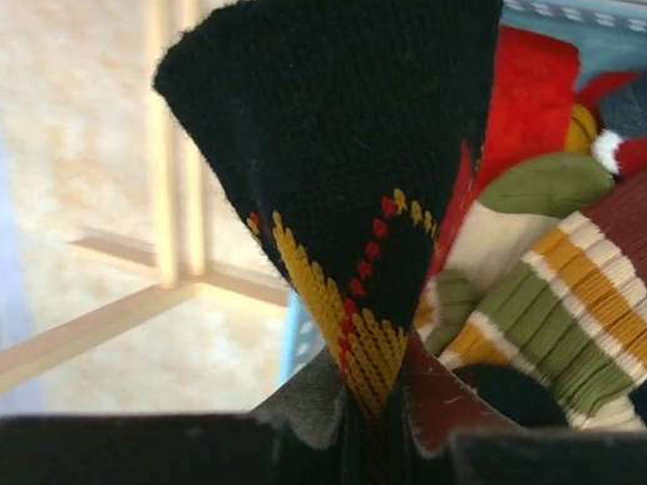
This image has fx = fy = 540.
From the surface at column 6, row 307 to the surface at column 557, row 186 it is 59.0 cm.
The estimated depth of the surface at column 28, row 345 from the camera is 33.2 cm.
The estimated distance from the surface at column 123, row 326 to the surface at column 28, row 345 is 5.8 cm.
The z-distance from the camera to the surface at column 163, row 261 is 40.9 cm.
The z-distance from the camera to the surface at column 123, row 326 is 37.4 cm.
